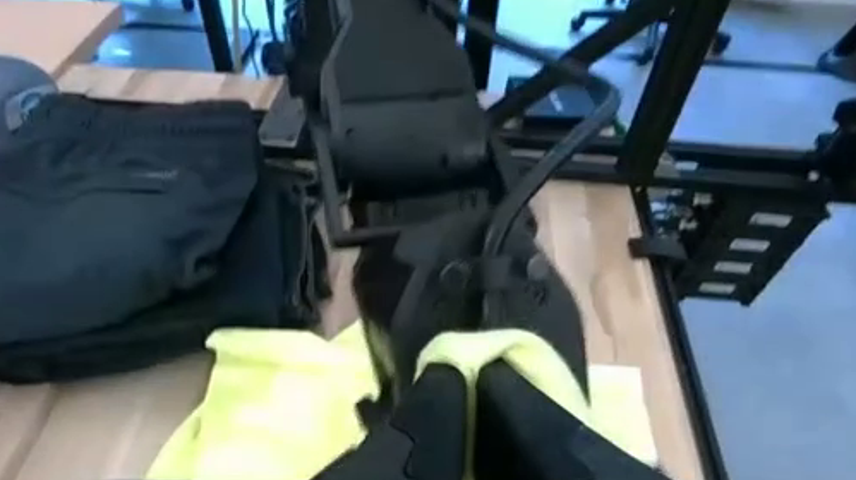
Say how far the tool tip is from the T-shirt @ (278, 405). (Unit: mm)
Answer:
About 342 millimeters from the T-shirt @ (278, 405).
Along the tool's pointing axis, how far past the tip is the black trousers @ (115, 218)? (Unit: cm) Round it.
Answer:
That'd be 33 centimeters.
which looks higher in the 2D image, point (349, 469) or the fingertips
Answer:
In the 2D image, the fingertips appear higher than point (349, 469).
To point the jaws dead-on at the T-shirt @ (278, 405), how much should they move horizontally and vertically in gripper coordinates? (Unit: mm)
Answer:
Go 113 millimeters left and 171 millimeters down.
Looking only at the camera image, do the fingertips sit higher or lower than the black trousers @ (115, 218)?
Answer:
The fingertips are lower in the camera image.
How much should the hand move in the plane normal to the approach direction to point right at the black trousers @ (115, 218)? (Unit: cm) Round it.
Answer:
Move 24 centimeters left and 4 centimeters down.
